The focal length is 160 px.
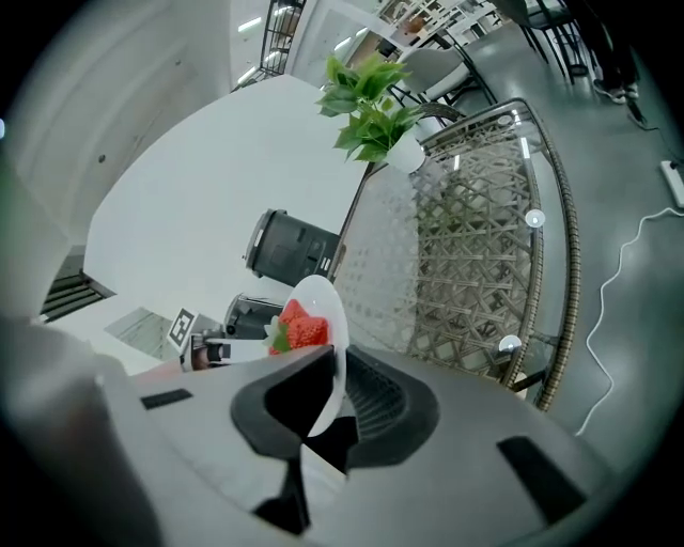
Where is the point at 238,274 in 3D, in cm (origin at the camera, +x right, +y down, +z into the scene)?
(-115.7, 5.6, 164.8)

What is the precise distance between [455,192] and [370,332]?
0.34m

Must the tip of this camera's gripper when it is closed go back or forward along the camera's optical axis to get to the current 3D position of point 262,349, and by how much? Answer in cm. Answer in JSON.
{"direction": "forward", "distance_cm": 7.2}

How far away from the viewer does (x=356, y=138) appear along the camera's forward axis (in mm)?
307

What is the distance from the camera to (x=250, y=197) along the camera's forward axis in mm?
1620

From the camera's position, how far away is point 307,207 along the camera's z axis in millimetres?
1944

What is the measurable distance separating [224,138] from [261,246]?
1653 millimetres

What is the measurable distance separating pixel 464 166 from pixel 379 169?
0.38 m

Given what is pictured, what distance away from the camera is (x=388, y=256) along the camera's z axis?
382 millimetres

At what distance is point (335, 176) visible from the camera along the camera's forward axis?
2062mm

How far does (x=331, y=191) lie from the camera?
2075 mm

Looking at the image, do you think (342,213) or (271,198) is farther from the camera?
(342,213)

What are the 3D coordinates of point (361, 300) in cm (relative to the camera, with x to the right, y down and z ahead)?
(5.3, 8.2, 40.9)

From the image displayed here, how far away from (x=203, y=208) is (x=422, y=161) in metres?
2.08

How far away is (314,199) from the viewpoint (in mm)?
1976

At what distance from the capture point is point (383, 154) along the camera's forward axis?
0.33 metres

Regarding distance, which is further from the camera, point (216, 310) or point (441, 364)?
point (216, 310)

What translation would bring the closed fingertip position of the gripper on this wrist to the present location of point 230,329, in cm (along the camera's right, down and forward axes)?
(-18.5, 5.2, 13.1)

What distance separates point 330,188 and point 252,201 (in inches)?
40.15

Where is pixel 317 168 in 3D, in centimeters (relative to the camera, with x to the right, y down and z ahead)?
(-31.0, -134.6, 193.7)

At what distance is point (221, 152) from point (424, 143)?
7.267ft

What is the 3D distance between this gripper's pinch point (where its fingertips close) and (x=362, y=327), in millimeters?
279

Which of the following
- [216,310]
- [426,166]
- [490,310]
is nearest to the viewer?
[490,310]

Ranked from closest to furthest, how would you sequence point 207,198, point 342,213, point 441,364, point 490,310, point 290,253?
point 490,310
point 441,364
point 290,253
point 207,198
point 342,213

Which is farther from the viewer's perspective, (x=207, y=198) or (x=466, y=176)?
(x=207, y=198)

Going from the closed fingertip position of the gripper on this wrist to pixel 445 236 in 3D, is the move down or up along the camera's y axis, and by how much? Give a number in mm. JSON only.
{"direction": "up", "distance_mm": 113}

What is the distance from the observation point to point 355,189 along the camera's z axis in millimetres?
2236
